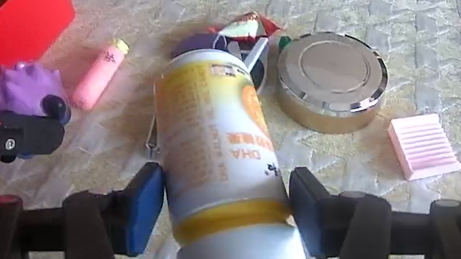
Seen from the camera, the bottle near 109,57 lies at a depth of 30.6 cm.
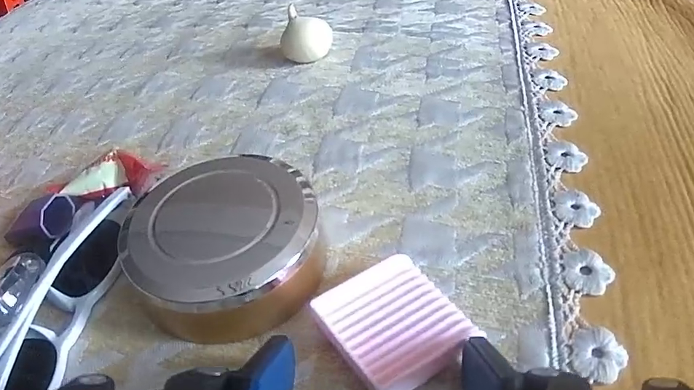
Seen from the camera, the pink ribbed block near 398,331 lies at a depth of 16.8 cm.
